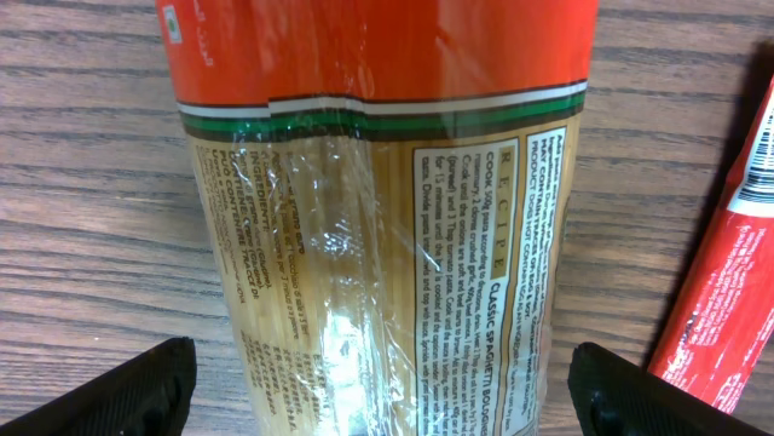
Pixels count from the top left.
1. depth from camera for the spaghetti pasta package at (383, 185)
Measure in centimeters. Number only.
6.6
